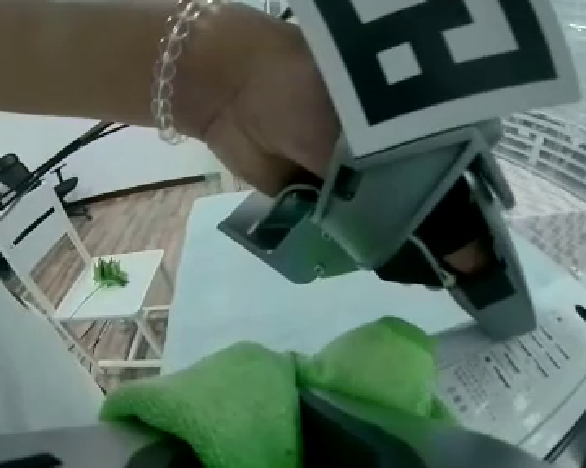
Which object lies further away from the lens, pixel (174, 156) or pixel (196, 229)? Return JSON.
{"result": "pixel (174, 156)"}
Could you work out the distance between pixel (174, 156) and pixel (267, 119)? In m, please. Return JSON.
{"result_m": 3.303}
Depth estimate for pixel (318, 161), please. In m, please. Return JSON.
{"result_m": 0.101}
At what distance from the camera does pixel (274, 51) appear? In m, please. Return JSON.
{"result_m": 0.088}
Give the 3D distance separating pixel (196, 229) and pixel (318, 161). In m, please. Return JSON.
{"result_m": 0.344}
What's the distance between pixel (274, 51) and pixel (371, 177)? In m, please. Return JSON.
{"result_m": 0.063}
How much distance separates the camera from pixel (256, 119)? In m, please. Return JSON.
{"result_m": 0.102}
